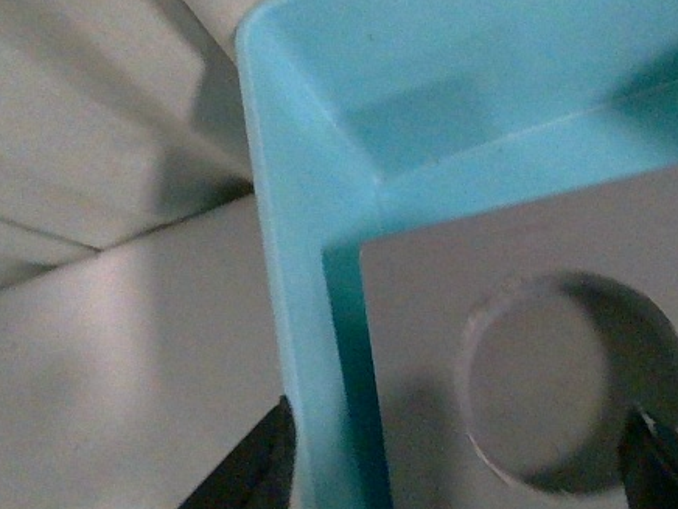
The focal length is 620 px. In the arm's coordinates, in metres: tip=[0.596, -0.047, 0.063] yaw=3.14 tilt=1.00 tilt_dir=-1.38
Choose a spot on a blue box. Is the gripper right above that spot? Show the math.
Blue box: pixel (538, 49)
Spot straight below the gripper: (476, 453)
Gap right in the image ≈ 0.025 m
Gap up in the image ≈ 0.142 m
Image right, in the arm's axes = (cos(yaw), sin(yaw)) = (cos(3.14), sin(3.14)) = (-1.000, 0.002)
Image up, in the arm's axes = (-sin(yaw), cos(yaw)) = (-0.002, -1.000)
Move = gap right · image right + gap up · image up = 0.025 · (-1.000, 0.002) + 0.142 · (-0.002, -1.000) = (-0.025, -0.142) m
Target = tip + move = (0.596, -0.047) + (-0.025, -0.142) = (0.571, -0.189) m
Length of the move = √((-0.025)² + (-0.142)²) = 0.144 m
Lined up (within 0.02 m)? 0.144 ≥ 0.02, so no
